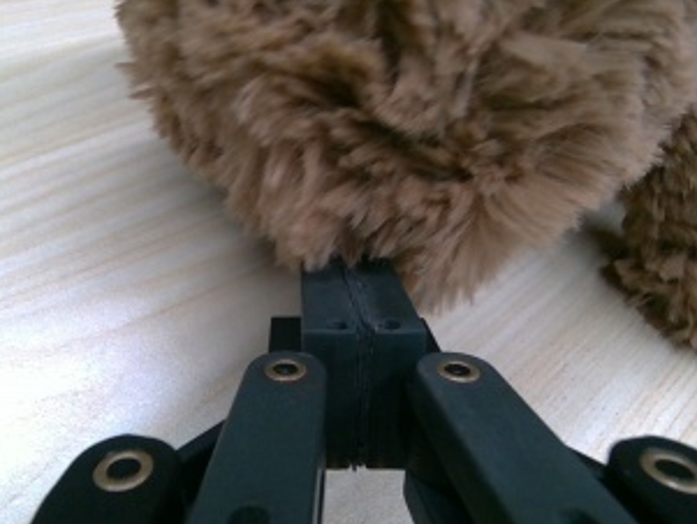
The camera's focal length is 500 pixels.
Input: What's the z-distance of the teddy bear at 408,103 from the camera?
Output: approximately 8.2 centimetres
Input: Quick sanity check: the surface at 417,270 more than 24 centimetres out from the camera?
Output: no
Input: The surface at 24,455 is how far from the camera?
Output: approximately 9.5 centimetres
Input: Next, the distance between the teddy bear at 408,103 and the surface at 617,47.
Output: approximately 3.4 centimetres
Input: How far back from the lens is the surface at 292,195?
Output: approximately 9.2 centimetres
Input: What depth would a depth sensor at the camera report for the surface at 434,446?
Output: approximately 6.7 centimetres
